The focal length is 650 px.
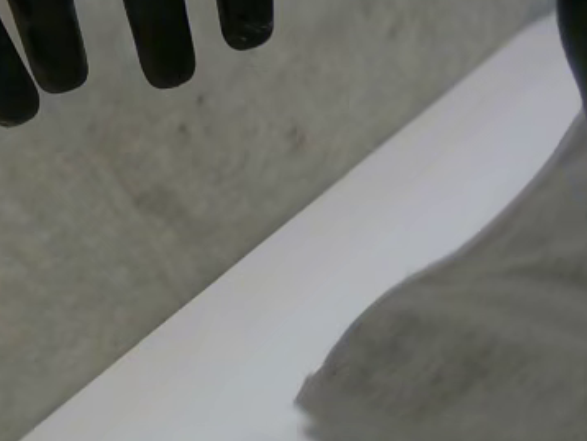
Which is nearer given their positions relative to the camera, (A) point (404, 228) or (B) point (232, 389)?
(B) point (232, 389)

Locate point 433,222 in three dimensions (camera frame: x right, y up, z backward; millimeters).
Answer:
(112, -2, -531)

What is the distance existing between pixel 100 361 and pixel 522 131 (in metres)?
0.453

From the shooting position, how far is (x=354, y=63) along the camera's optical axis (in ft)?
2.600

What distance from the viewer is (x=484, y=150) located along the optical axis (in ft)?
1.982

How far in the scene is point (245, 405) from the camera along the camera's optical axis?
0.435 metres

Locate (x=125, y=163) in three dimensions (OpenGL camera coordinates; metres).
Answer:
(-0.171, 0.058, -0.643)

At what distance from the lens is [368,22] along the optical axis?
0.804m

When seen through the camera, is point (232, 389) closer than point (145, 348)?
Yes

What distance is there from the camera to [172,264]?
2.188ft

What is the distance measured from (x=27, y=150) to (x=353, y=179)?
1.164 ft

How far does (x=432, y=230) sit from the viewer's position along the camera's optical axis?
1.709 feet

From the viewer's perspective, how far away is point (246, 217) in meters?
0.713

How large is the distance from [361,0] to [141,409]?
55.1cm

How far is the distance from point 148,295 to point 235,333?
14.9 cm

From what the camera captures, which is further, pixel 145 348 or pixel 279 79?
pixel 279 79

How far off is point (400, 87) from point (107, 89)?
1.234ft

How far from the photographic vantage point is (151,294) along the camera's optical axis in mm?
655

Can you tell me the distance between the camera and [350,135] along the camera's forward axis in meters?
0.786

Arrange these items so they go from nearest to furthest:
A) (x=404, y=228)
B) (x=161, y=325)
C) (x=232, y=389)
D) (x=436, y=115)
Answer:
(x=232, y=389)
(x=404, y=228)
(x=161, y=325)
(x=436, y=115)

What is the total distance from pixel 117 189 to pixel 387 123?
35.4 centimetres

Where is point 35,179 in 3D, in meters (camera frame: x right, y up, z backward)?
(-0.246, 0.039, -0.597)

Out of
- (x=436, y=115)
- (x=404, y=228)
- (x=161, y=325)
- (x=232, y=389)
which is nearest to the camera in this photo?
(x=232, y=389)
